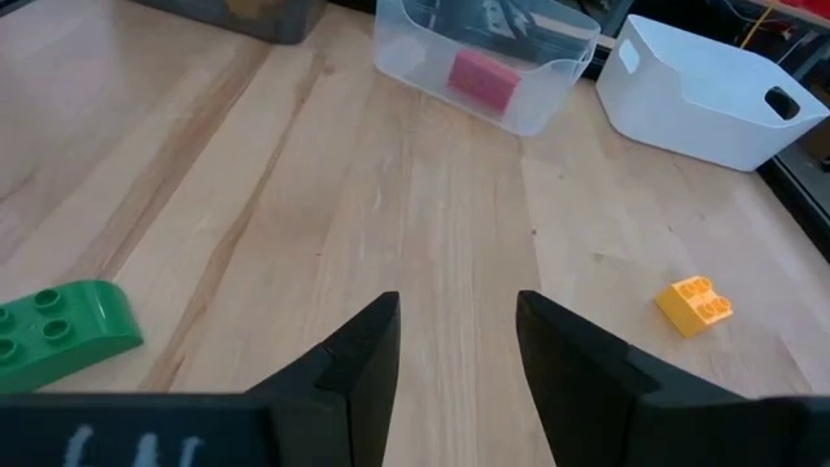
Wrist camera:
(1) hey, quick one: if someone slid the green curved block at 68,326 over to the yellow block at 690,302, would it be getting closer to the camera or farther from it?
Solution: farther
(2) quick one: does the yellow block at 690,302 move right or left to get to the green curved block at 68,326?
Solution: left
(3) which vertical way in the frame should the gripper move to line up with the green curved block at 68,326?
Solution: down
